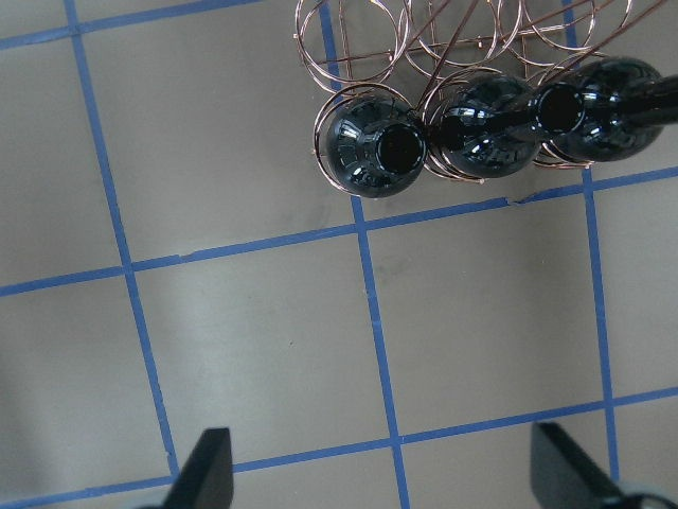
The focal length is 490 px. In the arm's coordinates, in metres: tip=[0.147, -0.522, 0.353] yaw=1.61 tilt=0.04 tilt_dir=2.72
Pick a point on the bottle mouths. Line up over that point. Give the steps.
Bottle mouths: pixel (386, 147)
Going straight down, the gripper lands at: (348, 283)
Error right in the picture ≈ 0.015 m
Error up in the picture ≈ 0.104 m
Picture right, in the arm's axes = (cos(yaw), sin(yaw)) = (cos(1.61), sin(1.61)) = (-0.039, 0.999)
Picture up, in the arm's axes = (-sin(yaw), cos(yaw)) = (-0.999, -0.039)
Move = error right · picture right + error up · picture up = 0.015 · (-0.039, 0.999) + 0.104 · (-0.999, -0.039) = (-0.104, 0.011) m
Target = tip + move = (0.147, -0.522) + (-0.104, 0.011) = (0.043, -0.511) m
Length of the move = √((-0.104)² + 0.011²) = 0.105 m
Lined up already (within 0.02 m)? 0.105 ≥ 0.02, so no
